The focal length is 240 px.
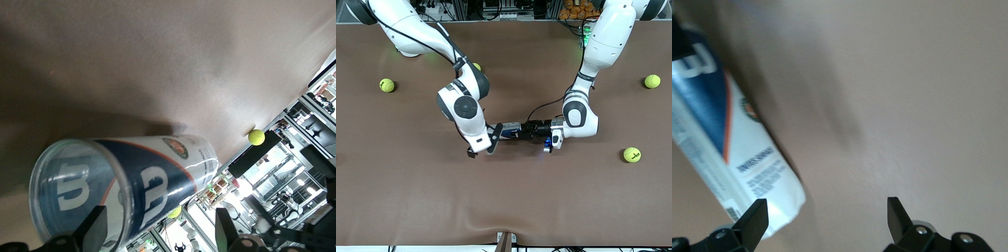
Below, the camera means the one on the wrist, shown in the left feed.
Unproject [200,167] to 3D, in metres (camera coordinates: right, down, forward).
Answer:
(0.028, 0.036, 0.199)

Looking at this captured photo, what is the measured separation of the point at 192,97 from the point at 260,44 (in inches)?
3.88

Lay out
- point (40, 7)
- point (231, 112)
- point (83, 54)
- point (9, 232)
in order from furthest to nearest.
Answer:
point (231, 112) → point (9, 232) → point (83, 54) → point (40, 7)

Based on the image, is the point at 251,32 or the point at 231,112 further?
the point at 231,112

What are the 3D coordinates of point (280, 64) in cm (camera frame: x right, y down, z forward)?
(19.2, -10.5, 39.5)

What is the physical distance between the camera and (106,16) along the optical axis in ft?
0.34

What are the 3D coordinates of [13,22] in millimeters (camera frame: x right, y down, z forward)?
(-52, -35, 82)

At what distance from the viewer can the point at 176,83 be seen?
0.19m

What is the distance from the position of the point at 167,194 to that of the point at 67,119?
7.6cm

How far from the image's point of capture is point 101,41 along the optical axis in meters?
0.11

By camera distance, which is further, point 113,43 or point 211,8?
point 211,8

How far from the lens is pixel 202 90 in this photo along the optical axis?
243mm

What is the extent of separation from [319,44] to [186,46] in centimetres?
47.7

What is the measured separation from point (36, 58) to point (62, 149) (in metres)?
0.06

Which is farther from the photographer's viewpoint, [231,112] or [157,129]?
[231,112]

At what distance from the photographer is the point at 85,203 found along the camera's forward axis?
0.505 ft

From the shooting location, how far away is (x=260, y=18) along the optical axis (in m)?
0.20

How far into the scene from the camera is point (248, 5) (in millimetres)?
175

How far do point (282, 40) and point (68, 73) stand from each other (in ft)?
0.92

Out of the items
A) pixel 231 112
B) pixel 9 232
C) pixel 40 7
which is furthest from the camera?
pixel 231 112

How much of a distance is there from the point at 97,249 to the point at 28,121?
0.267ft

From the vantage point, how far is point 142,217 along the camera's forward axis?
0.437 ft

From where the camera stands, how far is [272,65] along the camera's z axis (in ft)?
1.17
